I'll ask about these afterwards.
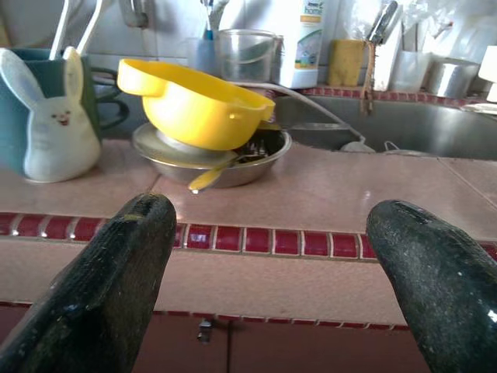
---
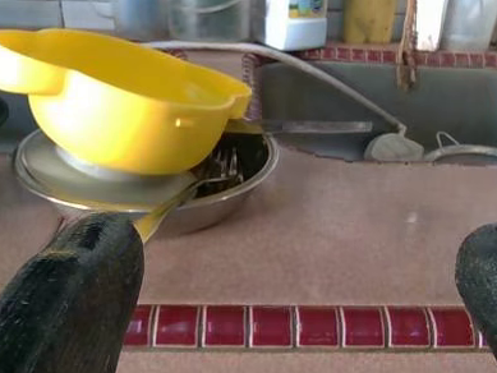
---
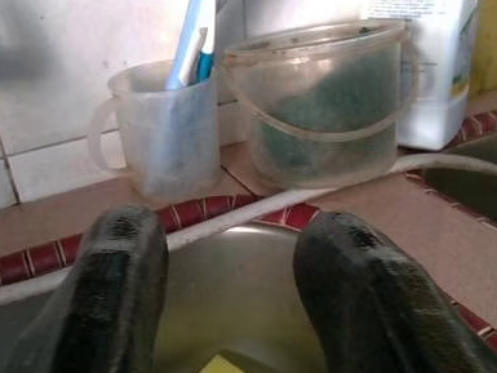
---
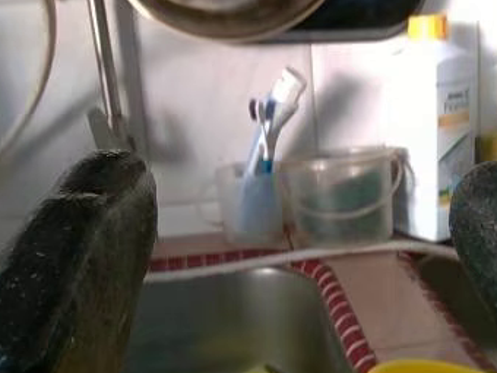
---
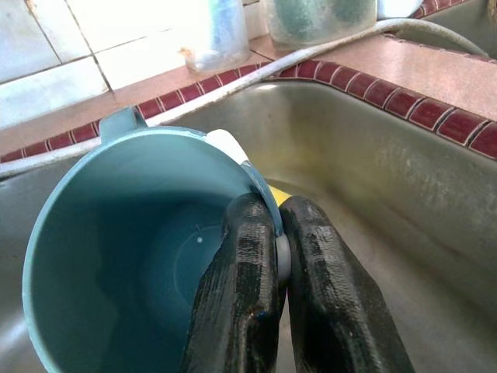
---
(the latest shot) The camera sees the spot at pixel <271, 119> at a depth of 290mm.
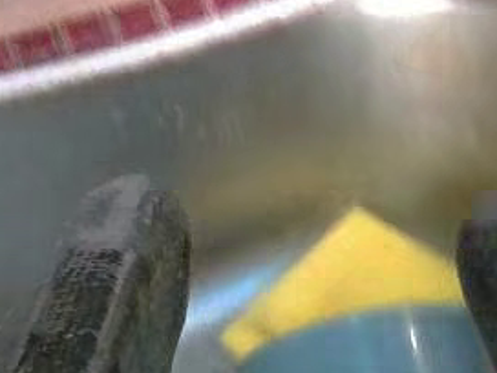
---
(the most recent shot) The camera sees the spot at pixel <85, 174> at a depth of 285mm.
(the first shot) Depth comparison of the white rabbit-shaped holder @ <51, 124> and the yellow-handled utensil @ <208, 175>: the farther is the white rabbit-shaped holder.
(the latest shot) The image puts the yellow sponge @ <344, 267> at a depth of 321mm.
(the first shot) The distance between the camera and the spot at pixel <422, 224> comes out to 77mm.
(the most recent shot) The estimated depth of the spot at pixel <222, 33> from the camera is 267mm.
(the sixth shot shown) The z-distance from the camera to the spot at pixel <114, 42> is 263mm.
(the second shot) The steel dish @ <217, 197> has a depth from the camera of 242mm.
